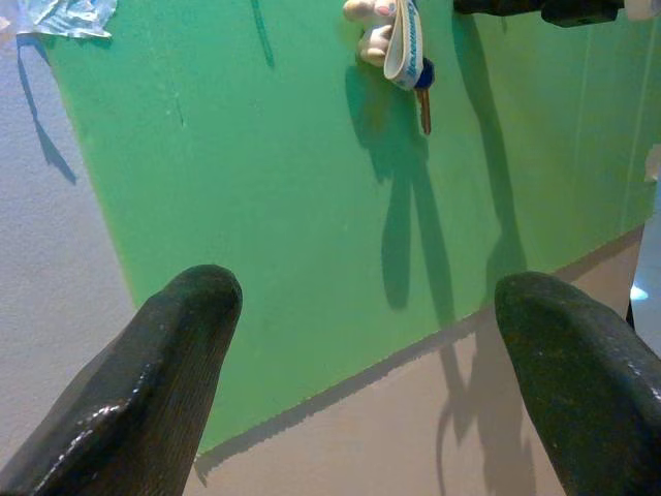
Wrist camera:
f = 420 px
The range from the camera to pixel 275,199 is 25 centimetres.
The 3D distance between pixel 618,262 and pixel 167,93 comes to 59 centimetres.
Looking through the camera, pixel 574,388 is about 7 centimetres away.
